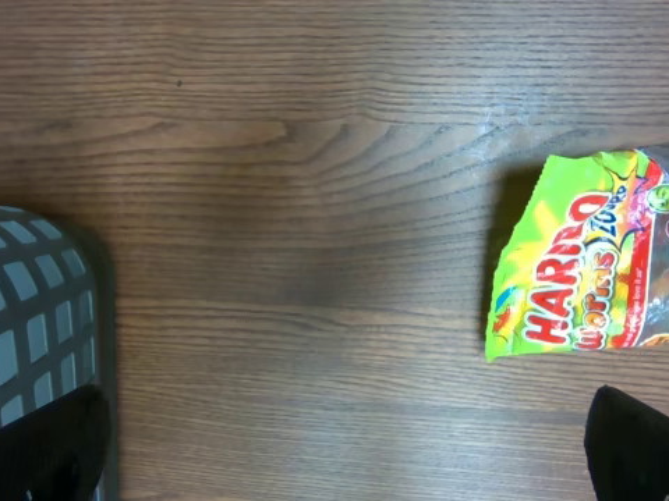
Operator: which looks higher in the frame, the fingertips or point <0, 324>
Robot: Point <0, 324>
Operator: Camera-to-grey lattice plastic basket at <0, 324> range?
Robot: 19.8cm
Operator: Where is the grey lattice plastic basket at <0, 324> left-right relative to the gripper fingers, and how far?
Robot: Left: 15.0cm
